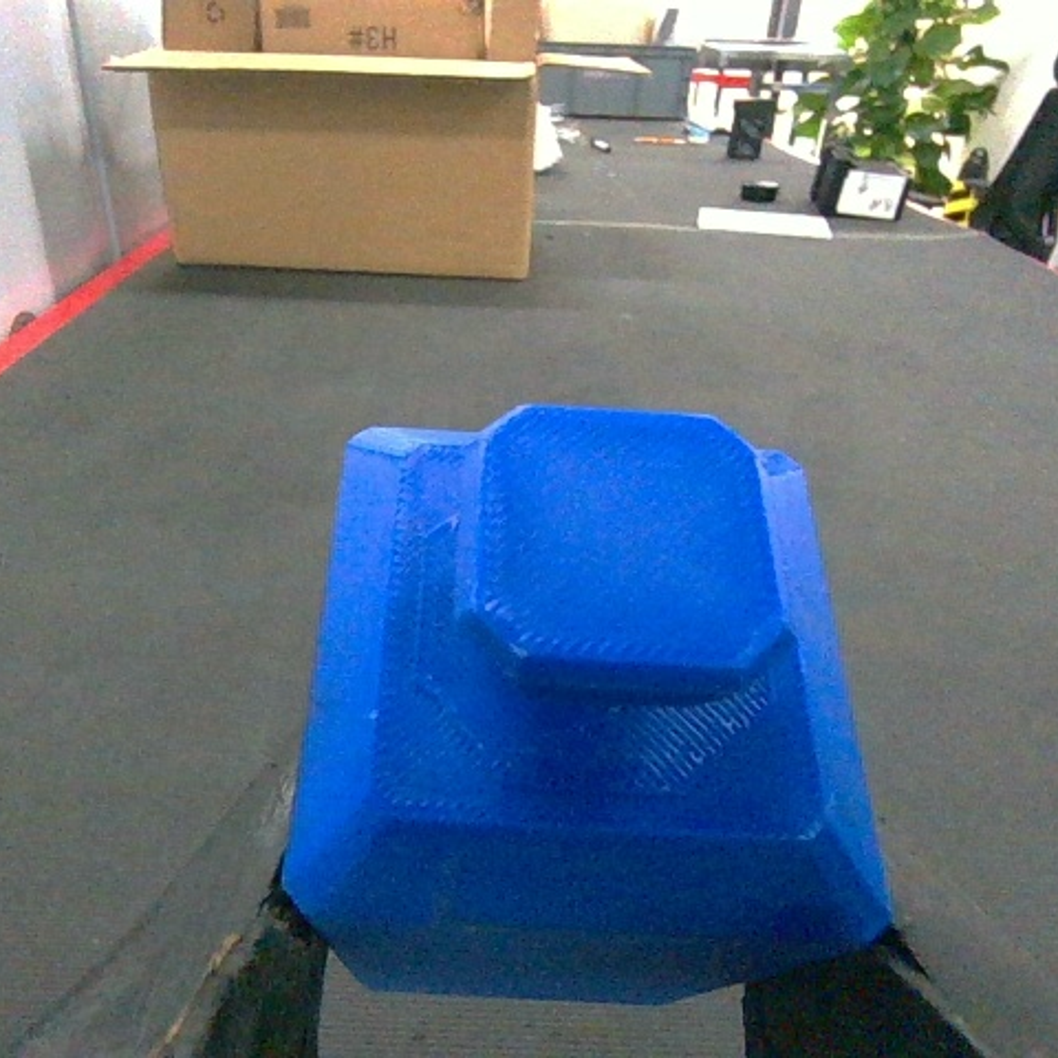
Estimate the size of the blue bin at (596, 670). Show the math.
Physical span: about 5.4 cm
Edge pixels: (582, 1000), (607, 412)
Span in pixels = sqrt((607 - 582)^2 + (1000 - 412)^2) = 589 px
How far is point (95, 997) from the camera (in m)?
0.062
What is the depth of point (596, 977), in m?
0.079
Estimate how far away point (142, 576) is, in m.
0.546
